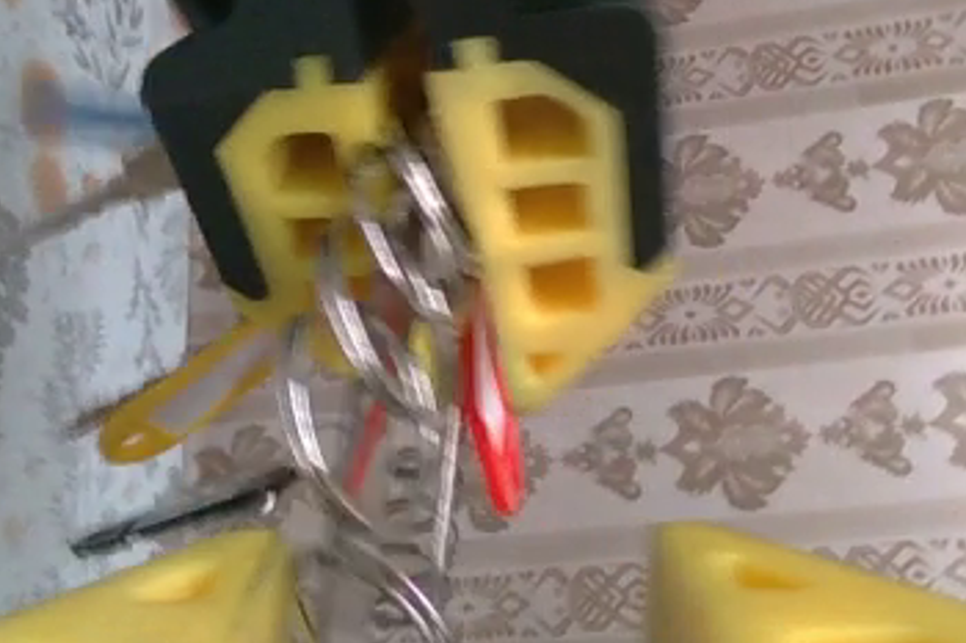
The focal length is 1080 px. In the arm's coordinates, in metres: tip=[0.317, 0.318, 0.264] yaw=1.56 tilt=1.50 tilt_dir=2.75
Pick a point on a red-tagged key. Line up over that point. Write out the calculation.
Red-tagged key: pixel (492, 423)
Where the gripper would land: left of the image
Error right in the image ≈ 0.049 m
Error up in the image ≈ 0.043 m
Image right, in the arm's axes = (cos(yaw), sin(yaw)) = (cos(1.56), sin(1.56)) = (0.011, 1.000)
Image up, in the arm's axes = (-sin(yaw), cos(yaw)) = (-1.000, 0.011)
Move = error right × image right + error up × image up = 0.049 × (0.011, 1.000) + 0.043 × (-1.000, 0.011) = (-0.042, 0.049) m
Goal = tip + move = (0.317, 0.318) + (-0.042, 0.049) = (0.275, 0.367) m
Distance to move = √((-0.042)² + 0.049²) = 0.065 m
Lined up to begin with (within 0.02 m)? 0.065 ≥ 0.02, so no
